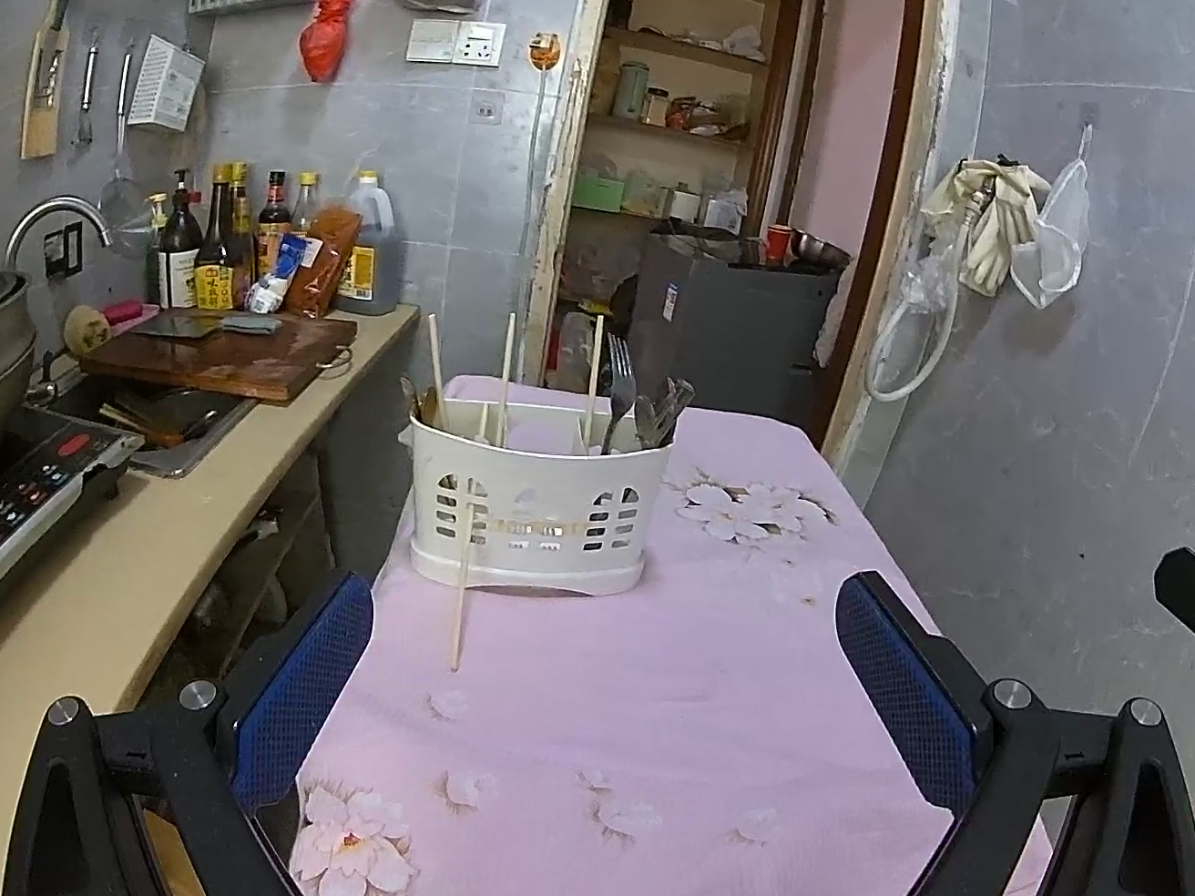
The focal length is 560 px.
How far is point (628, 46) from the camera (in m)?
1.960
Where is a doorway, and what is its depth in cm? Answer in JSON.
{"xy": [778, 185], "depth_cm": 205.3}
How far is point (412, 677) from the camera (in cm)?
31.2
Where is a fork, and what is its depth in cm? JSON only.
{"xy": [621, 386], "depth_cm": 41.9}
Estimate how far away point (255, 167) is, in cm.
85.3
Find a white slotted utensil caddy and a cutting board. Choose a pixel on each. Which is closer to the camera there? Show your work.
White slotted utensil caddy: at (566, 522), depth ≈ 38.8 cm
Cutting board: at (277, 366), depth ≈ 60.5 cm
Depths: 38.8 < 60.5
Closer: white slotted utensil caddy
